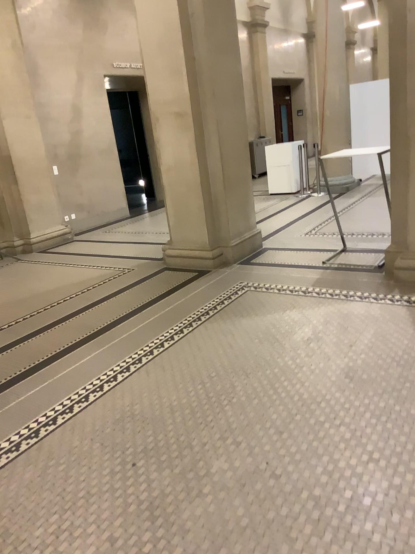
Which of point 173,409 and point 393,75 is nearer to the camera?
point 173,409

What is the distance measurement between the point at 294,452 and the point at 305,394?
49cm

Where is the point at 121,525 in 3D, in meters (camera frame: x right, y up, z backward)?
(-0.35, -1.05, -1.90)

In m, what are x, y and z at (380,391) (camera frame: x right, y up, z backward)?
(0.97, -0.67, -2.56)

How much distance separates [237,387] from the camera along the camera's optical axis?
9.15ft

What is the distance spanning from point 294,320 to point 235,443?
1.49m

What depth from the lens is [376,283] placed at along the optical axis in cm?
411

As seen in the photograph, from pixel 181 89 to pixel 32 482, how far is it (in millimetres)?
3952

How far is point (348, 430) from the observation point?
7.46ft

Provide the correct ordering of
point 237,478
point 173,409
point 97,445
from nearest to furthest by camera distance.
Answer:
point 237,478
point 97,445
point 173,409

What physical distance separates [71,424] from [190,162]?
3.19 m

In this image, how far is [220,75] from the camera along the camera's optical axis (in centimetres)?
480

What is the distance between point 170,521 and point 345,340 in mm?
1796

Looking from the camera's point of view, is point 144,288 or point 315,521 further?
point 144,288

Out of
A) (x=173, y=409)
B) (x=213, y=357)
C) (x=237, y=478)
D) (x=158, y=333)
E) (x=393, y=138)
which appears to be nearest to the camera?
(x=237, y=478)

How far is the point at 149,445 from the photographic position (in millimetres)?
2367

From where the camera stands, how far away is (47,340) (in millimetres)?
3852

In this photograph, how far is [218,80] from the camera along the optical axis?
189 inches

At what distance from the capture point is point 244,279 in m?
4.66

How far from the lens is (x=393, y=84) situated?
12.8ft

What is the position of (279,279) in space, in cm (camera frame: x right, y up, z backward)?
(71, -8, -453)

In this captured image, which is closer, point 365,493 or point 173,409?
point 365,493

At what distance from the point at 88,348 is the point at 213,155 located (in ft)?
8.20
